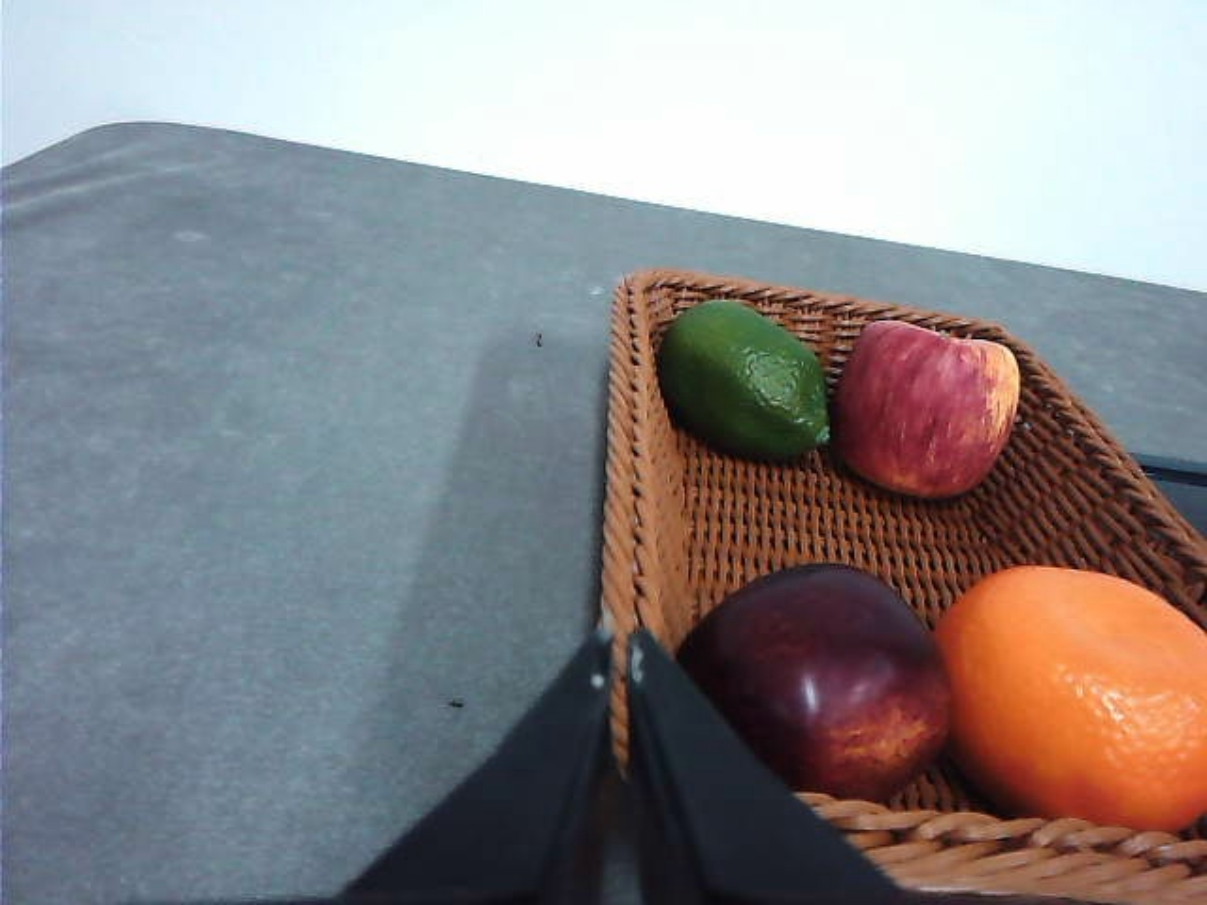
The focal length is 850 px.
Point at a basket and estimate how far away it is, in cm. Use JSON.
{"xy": [702, 519], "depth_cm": 33.4}
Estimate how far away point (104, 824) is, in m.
0.206
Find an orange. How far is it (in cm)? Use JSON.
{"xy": [1075, 668], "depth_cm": 21.2}
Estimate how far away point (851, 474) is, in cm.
38.0
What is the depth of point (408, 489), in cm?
33.6
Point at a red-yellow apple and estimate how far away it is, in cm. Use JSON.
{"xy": [925, 396], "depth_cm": 33.3}
